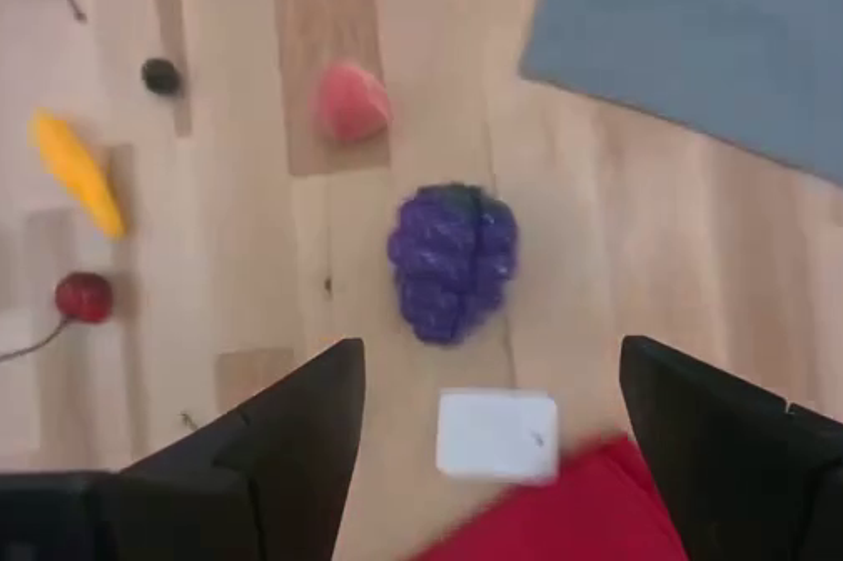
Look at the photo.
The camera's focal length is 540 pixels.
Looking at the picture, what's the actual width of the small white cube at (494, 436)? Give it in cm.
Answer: Approximately 5.0cm.
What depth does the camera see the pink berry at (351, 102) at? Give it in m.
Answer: It's roughly 0.213m from the lens.
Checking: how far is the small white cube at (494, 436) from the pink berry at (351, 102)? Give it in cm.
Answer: They're about 14.7cm apart.
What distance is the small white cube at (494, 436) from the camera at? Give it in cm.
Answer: Somewhere near 22.5cm.
